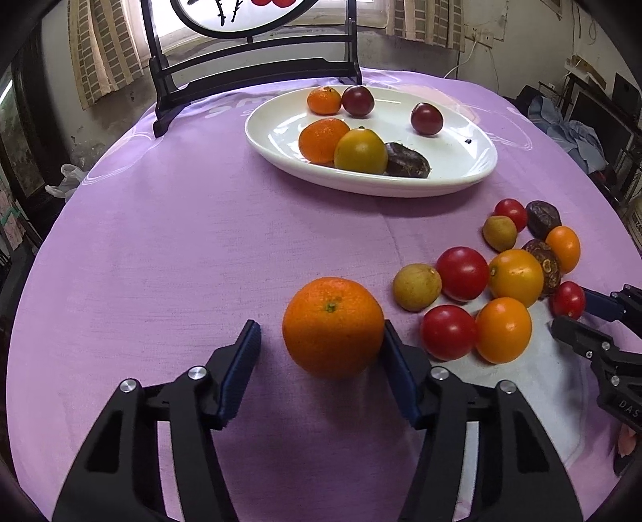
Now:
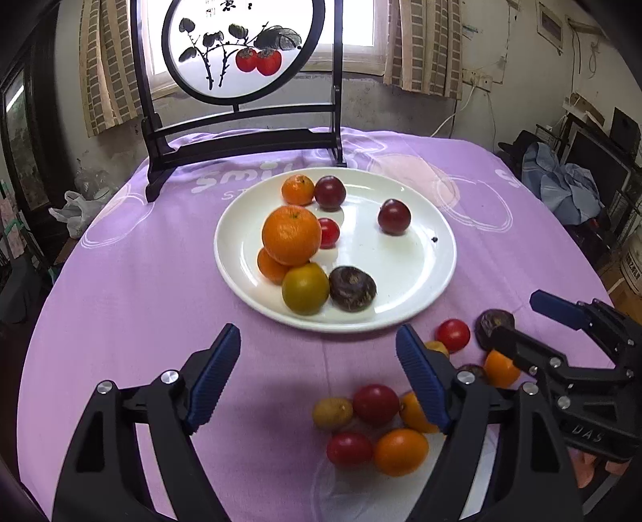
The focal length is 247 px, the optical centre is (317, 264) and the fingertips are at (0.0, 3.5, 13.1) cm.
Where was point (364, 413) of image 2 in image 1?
[453, 283]
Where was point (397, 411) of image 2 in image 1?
[488, 279]
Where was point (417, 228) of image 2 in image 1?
[450, 131]
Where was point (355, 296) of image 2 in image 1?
[413, 164]
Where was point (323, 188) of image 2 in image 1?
[352, 94]
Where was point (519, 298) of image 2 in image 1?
[555, 203]
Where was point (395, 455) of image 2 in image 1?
[503, 334]
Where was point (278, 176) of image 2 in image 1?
[302, 90]
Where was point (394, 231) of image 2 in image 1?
[428, 132]
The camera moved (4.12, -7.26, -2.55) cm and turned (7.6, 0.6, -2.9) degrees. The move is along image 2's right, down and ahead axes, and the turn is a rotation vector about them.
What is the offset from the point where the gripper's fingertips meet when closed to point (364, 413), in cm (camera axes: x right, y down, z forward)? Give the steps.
Match in image 1: (453, 283)
Lens distortion: too large to triangulate
Depth ≈ 14.0 cm
Right of the camera ≈ 3.1 cm
Down from the camera ≈ 9.9 cm
Offset = (right, down, depth) − fingertips = (3.1, 9.9, 14.0) − (0.0, 3.5, 13.1) = (3.1, 6.4, 0.9) cm
Between the fingers? no
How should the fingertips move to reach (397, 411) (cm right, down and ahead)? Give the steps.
Match in image 1: (488, 279)
Lens distortion: too large to triangulate
Depth ≈ 14.0 cm
Right of the camera ≈ 5.4 cm
Down from the camera ≈ 10.0 cm
Offset = (right, down, depth) − fingertips = (5.4, 10.0, 14.0) − (0.0, 3.5, 13.1) = (5.4, 6.5, 0.9) cm
Between the fingers? no
